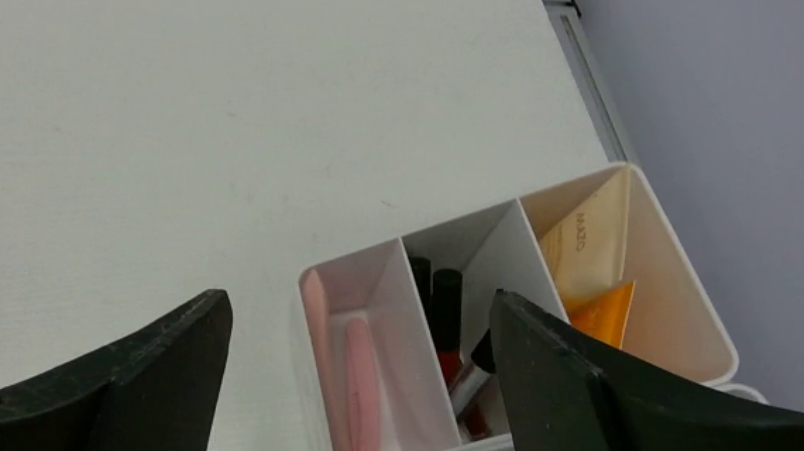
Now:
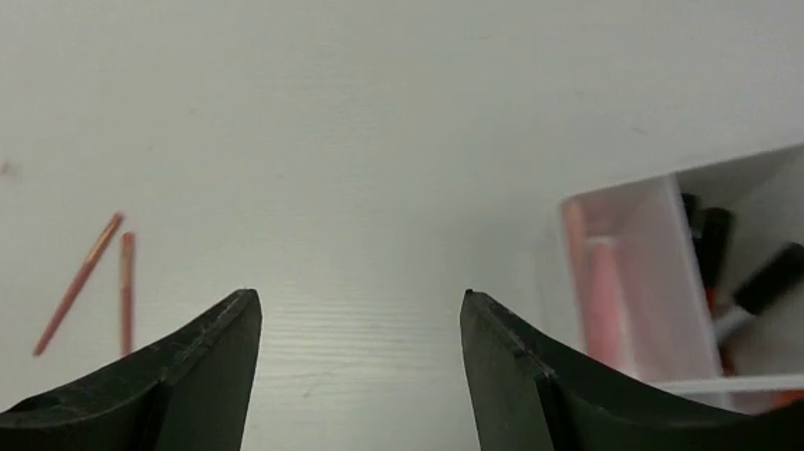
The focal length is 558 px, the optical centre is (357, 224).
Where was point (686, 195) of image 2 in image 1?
[417, 257]
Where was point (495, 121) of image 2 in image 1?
[243, 200]
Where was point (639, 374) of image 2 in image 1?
out of view
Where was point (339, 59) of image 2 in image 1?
[65, 136]
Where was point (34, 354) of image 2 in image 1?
out of view
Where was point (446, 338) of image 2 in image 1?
hidden
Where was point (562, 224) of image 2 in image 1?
[303, 299]
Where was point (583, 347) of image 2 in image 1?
[332, 433]
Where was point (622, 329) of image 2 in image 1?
[383, 406]
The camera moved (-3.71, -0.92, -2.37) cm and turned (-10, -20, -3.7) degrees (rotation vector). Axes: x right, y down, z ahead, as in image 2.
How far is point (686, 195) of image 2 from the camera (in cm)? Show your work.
In image 1: (417, 257)
Lens distortion: small
Without the rotation = (417, 257) rotated by (10, 20, 3.7) degrees = (633, 168)
Disparity in x = 633 - 686 = -53 px
Pixels from centre = 633 - 357 = 276 px
Depth = (focal length * move right - pixels from centre * move ahead) / disparity = (558 * (-3.71) - 276 * (-2.37)) / (-53) = (-2070.18 - (-654.12)) / (-53) = -1416.06 / (-53) = 26.7 cm
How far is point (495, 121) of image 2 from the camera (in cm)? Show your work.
In image 1: (243, 200)
Lens distortion: small
Without the rotation = (243, 200) rotated by (10, 20, 3.7) degrees = (445, 99)
Disparity in x = 445 - 495 = -50 px
Pixels from centre = 445 - 357 = 88 px
Depth = (focal length * move right - pixels from centre * move ahead) / disparity = (558 * (-3.71) - 88 * (-2.37)) / (-50) = (-2070.18 - (-208.56)) / (-50) = -1861.62 / (-50) = 37.2 cm
